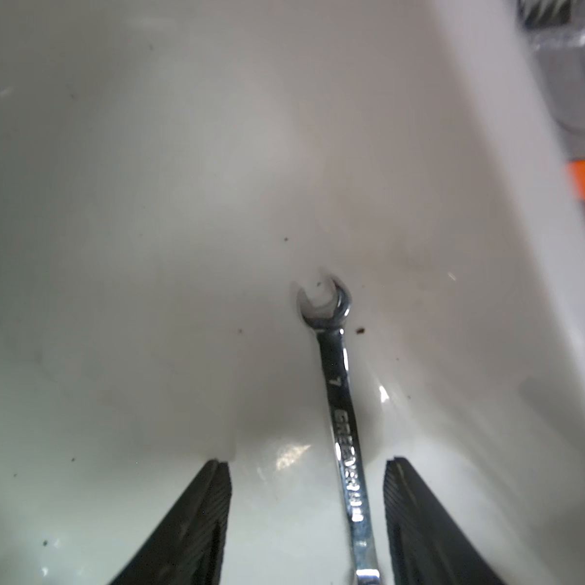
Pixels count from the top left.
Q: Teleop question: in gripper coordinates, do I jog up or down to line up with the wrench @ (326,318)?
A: up
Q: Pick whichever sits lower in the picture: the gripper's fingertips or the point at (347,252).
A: the gripper's fingertips
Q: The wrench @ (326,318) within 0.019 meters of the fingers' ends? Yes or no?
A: no
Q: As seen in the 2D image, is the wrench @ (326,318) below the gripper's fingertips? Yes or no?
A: no
